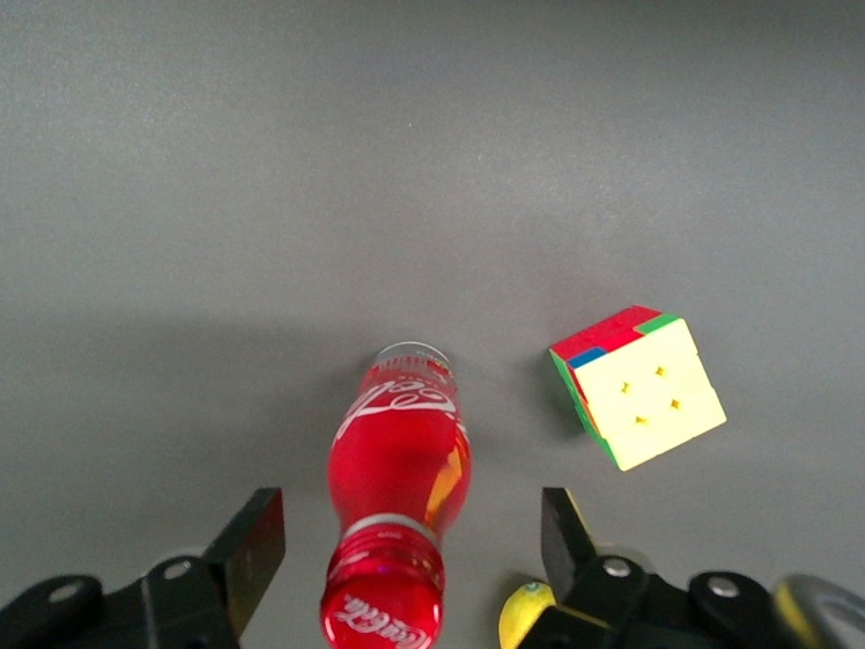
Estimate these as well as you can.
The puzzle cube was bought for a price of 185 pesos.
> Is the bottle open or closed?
The bottle is closed with its cap on.
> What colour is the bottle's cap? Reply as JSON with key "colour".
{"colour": "red"}
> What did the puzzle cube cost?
185 pesos
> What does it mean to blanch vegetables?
Boil briefly, then cool in ice water
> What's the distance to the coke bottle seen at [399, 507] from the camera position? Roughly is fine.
around 141 millimetres
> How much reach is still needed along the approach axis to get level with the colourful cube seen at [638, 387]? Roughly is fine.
around 89 millimetres
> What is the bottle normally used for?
Holding a drink
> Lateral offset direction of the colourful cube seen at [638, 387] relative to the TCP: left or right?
right
